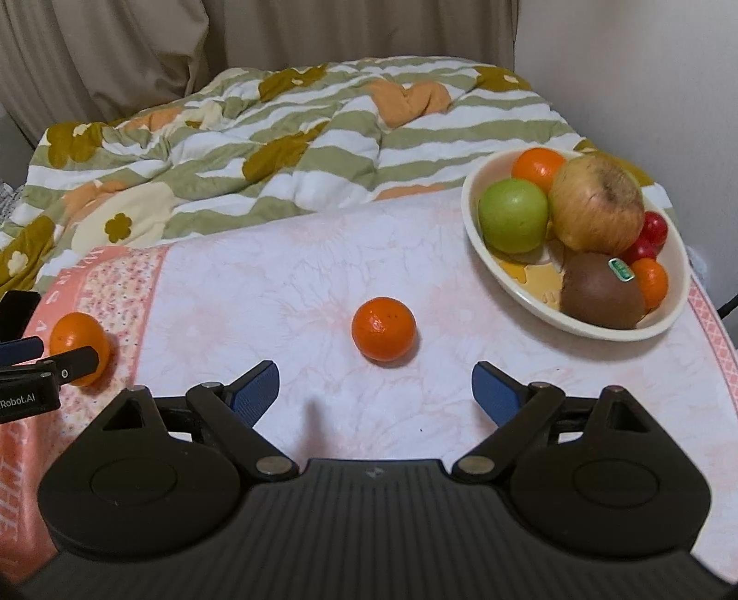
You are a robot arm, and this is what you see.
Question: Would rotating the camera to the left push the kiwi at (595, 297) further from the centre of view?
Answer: Yes

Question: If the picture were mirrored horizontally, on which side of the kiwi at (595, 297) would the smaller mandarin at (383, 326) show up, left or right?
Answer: Right

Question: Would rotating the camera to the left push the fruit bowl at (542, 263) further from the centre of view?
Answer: Yes

